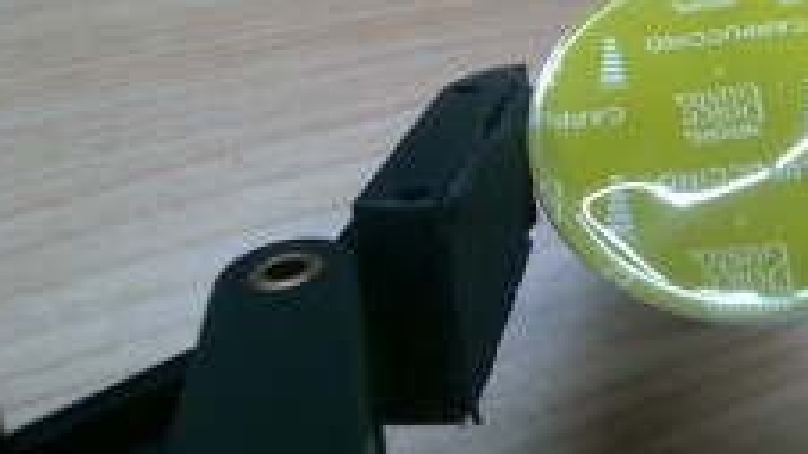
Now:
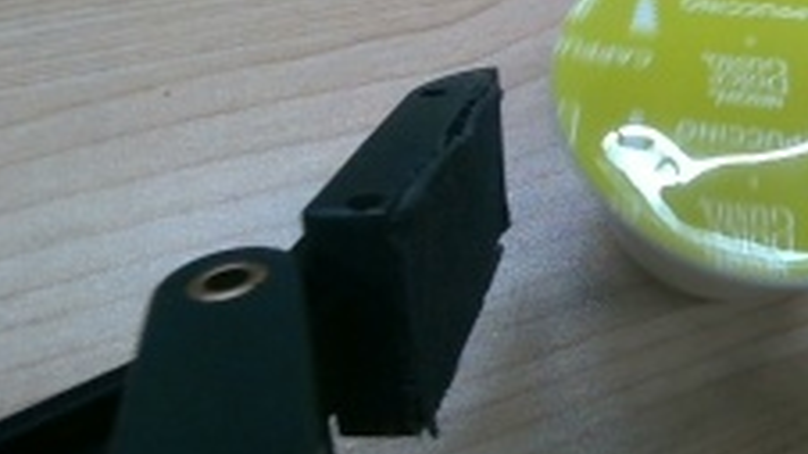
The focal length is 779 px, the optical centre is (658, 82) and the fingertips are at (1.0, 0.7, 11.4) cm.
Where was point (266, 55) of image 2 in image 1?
[324, 121]
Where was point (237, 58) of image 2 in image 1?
[299, 125]
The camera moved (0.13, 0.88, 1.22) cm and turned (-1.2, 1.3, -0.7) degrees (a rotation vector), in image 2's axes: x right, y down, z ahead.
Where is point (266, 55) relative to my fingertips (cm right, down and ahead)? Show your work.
In image 1: (324, 121)
Lens distortion: small
With the camera's turn undone = (324, 121) rotated by (1.2, -1.3, 0.7) degrees = (303, 101)
Parallax in y = 101 − 55 = 46 px
Pixels from centre = 101 − 82 = 19 px
Depth = (focal length × move down − pixels from centre × move ahead) ÷ parallax = (779 × 0.88 − 19 × 1.22) ÷ 46 = (685.52 − 23.18) ÷ 46 = 662.34 ÷ 46 = 14.4 cm
Right of the camera = (x − centre x) × depth ÷ focal length = (266 − 658) × 14.4 ÷ 779 = -7.2 cm
Down from the camera = (y − centre y) × depth ÷ focal length = (55 − 82) × 14.4 ÷ 779 = -0.5 cm
From the fingertips = (right, down, depth) − fingertips = (-7.2, -0.5, 14.4) − (1.0, 0.7, 11.4) = (-8.2, -1.2, 3.0) cm
Between the fingers? no
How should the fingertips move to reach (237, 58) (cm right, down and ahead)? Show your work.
In image 1: (299, 125)
Lens distortion: small
With the camera's turn undone = (299, 125) rotated by (1.2, -1.3, 0.7) degrees = (277, 104)
Parallax in y = 104 − 58 = 46 px
Pixels from centre = 104 − 82 = 22 px
Depth = (focal length × move down − pixels from centre × move ahead) ÷ parallax = (779 × 0.88 − 22 × 1.22) ÷ 46 = (685.52 − 26.84) ÷ 46 = 658.68 ÷ 46 = 14.3 cm
Right of the camera = (x − centre x) × depth ÷ focal length = (237 − 658) × 14.3 ÷ 779 = -7.7 cm
Down from the camera = (y − centre y) × depth ÷ focal length = (58 − 82) × 14.3 ÷ 779 = -0.4 cm
From the fingertips = (right, down, depth) − fingertips = (-7.7, -0.4, 14.3) − (1.0, 0.7, 11.4) = (-8.7, -1.1, 2.9) cm
Between the fingers? no
